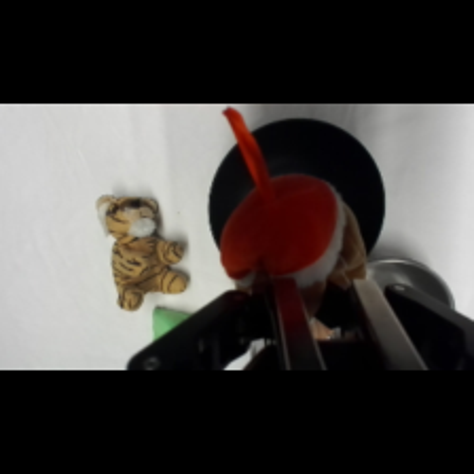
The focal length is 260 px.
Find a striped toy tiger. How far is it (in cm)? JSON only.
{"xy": [142, 261], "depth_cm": 27.4}
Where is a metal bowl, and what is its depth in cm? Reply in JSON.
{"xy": [386, 271], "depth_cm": 30.2}
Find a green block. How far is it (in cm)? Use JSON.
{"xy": [166, 322], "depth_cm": 33.5}
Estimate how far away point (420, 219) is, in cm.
30.0
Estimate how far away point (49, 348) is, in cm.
39.8
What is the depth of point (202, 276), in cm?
34.6
